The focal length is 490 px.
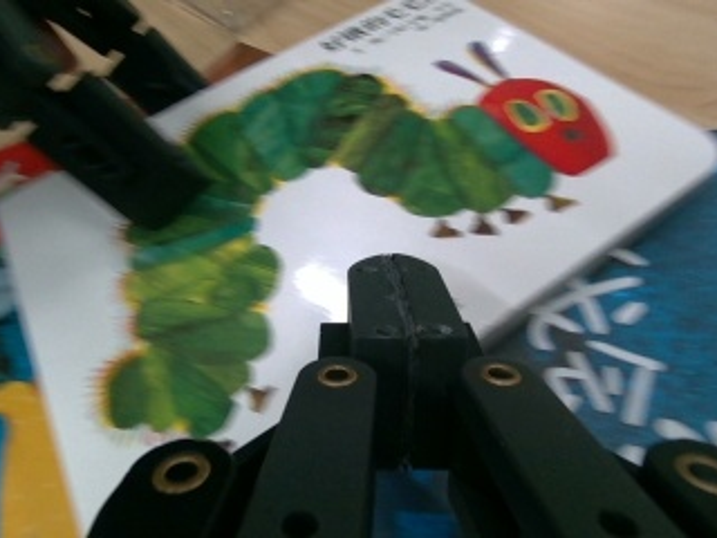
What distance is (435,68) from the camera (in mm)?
162

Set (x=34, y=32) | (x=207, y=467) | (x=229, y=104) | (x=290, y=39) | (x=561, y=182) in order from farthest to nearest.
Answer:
(x=290, y=39)
(x=229, y=104)
(x=561, y=182)
(x=34, y=32)
(x=207, y=467)

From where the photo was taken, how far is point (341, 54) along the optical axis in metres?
0.174

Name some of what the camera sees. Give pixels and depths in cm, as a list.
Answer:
- caterpillar book (357, 169): 14.1 cm
- blue book (682, 312): 11.8 cm

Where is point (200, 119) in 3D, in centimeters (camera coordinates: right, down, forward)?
(-5.4, -5.1, 16.4)

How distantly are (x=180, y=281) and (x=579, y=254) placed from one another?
100 mm

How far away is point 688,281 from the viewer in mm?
122

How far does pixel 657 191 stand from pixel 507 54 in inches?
2.68

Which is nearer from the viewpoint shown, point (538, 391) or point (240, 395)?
point (538, 391)

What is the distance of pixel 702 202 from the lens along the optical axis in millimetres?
133

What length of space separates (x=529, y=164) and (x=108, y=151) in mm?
110

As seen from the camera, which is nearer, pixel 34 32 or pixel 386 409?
pixel 386 409

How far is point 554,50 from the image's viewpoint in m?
0.159

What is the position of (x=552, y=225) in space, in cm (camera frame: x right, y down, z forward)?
(4.8, -1.1, 12.2)

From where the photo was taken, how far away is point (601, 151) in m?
0.134

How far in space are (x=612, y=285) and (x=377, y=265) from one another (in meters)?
0.069

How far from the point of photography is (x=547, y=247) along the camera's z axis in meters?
0.119

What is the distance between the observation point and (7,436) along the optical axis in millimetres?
131
